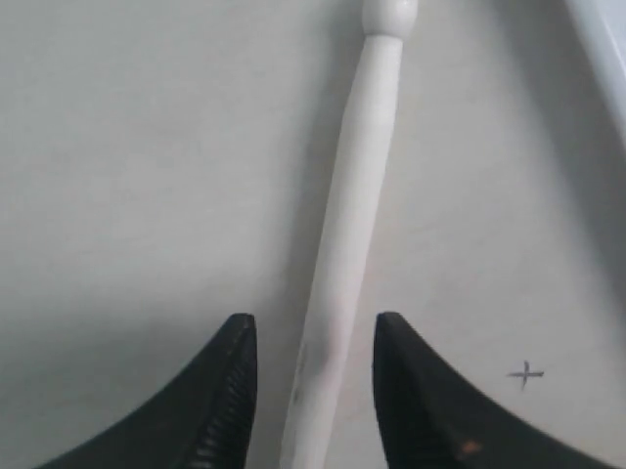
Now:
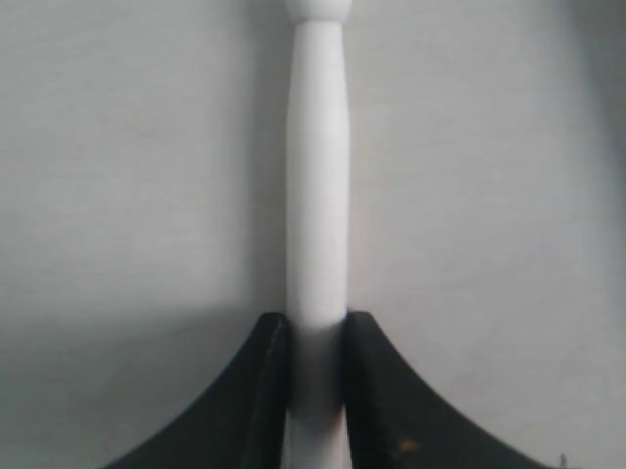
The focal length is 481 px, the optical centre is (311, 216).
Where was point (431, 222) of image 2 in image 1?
[401, 180]
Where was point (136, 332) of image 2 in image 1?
[171, 297]
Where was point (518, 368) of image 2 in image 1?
[485, 294]
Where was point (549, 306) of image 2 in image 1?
[503, 239]
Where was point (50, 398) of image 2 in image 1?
[104, 360]
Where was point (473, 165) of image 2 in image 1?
[430, 130]
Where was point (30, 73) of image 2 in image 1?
[72, 92]
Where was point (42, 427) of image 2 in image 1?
[99, 387]
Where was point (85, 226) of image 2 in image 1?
[124, 212]
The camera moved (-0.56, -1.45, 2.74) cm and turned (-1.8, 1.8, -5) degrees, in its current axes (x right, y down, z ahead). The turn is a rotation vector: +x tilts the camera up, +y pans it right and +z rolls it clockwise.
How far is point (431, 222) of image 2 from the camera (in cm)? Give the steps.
Same point in image 1: (401, 180)
Lens distortion: small
Without the rotation = (401, 180) rotated by (1.8, -1.8, 5) degrees = (389, 172)
Shift in y = 172 - 222 = -50 px
Pixels from centre = 172 - 216 = -44 px
Depth = (focal length * move down - pixels from centre * move ahead) / shift = (481 * (-1.45) - (-44) * 2.74) / (-50) = (-697.45 - (-120.56)) / (-50) = -576.89 / (-50) = 11.5 cm
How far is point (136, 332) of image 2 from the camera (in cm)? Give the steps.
Same point in image 1: (171, 297)
Lens distortion: small
Without the rotation = (171, 297) rotated by (1.8, -1.8, 5) degrees = (149, 269)
Shift in y = 269 - 332 = -63 px
Pixels from centre = 269 - 216 = 53 px
Depth = (focal length * move down - pixels from centre * move ahead) / shift = (481 * (-1.45) - 53 * 2.74) / (-63) = (-697.45 - 145.22) / (-63) = -842.67 / (-63) = 13.4 cm
